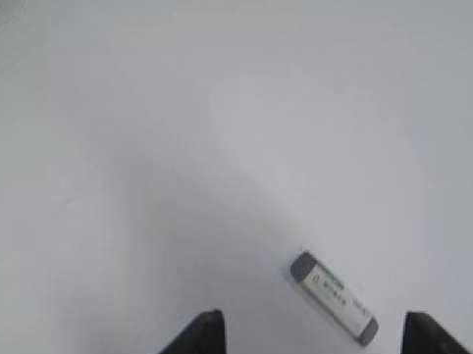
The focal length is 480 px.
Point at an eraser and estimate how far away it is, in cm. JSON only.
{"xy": [333, 298], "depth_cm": 26.9}
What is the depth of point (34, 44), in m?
0.251
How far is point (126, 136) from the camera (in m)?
0.257
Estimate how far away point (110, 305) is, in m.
0.240
